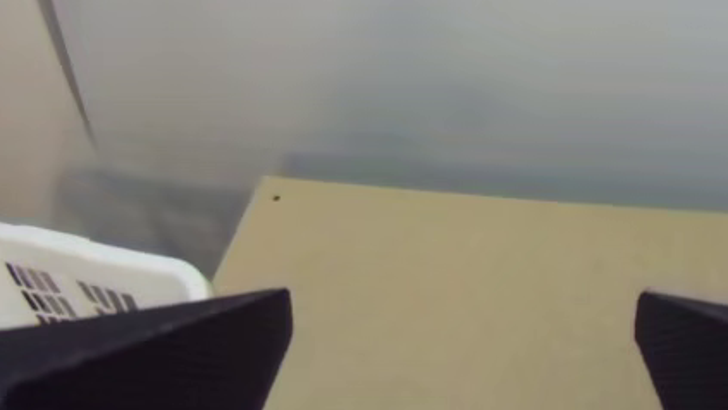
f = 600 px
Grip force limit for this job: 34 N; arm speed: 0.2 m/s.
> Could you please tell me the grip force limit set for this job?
34 N
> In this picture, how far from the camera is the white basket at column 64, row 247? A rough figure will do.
~52 cm.
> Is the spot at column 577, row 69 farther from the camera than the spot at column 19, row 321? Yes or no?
No.
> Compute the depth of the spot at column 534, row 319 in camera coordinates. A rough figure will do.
~42 cm.
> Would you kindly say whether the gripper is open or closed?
Open
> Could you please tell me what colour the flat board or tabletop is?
Tan or beige
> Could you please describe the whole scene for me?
Two dark gripper fingers reach in from the lower left and lower right, over a plain, flat surface with a small dark spot near its corner. Part of a container with slotted sides is visible at the left. Behind them is a blurry, pale greyish background.
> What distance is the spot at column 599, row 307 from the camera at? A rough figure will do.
~42 cm.
